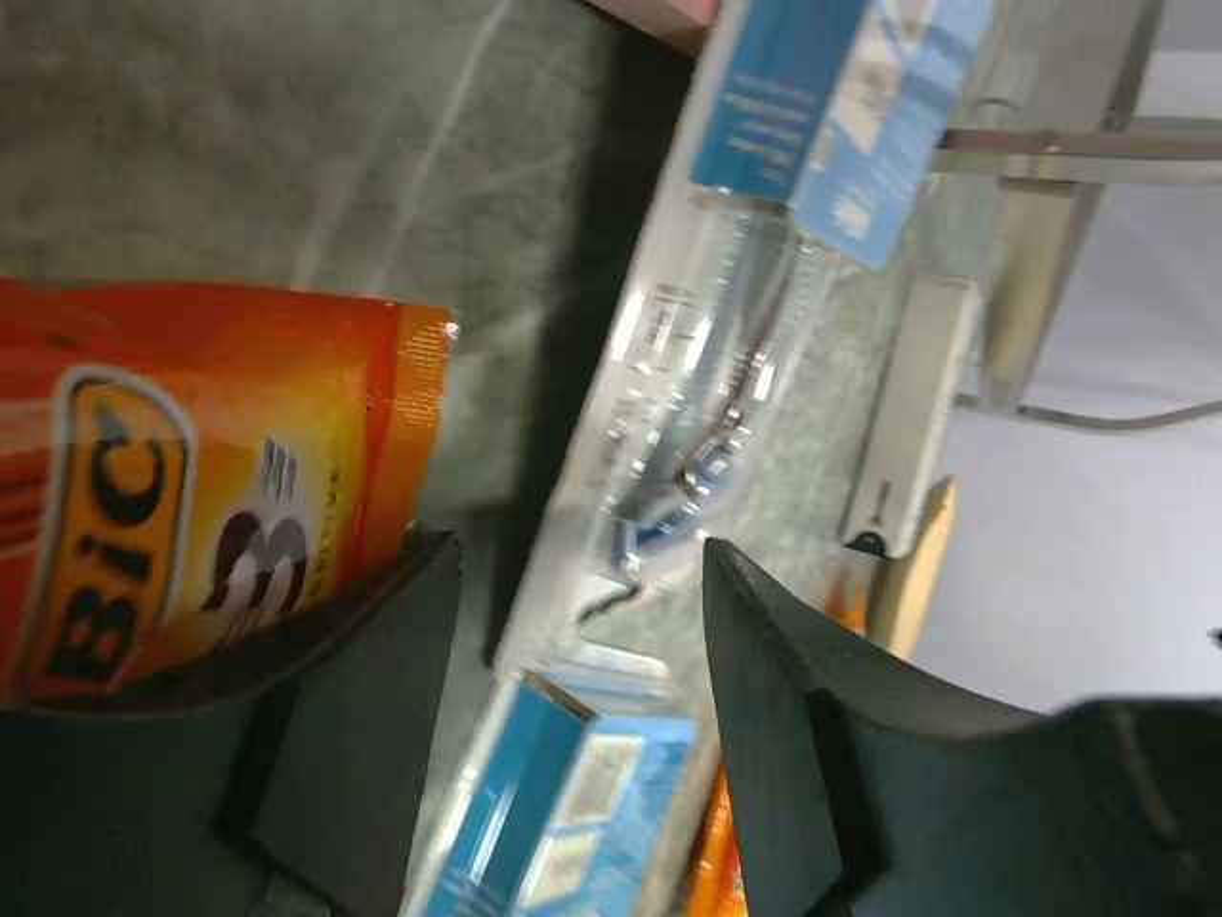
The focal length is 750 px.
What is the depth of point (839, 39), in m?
0.13
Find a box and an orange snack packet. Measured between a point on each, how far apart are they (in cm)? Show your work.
Box: pixel (569, 801), depth: about 18.4 cm
Orange snack packet: pixel (214, 447), depth: about 7.9 cm
Gap across the image: about 9.1 cm
Depth gap = 18.4 - 7.9 = 10.5 cm
Straight-line distance = sqrt(gap across the image^2 + depth gap^2) = sqrt(9.1^2 + 10.5^2) = 13.9 cm
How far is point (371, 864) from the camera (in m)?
0.10
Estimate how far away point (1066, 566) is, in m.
0.74
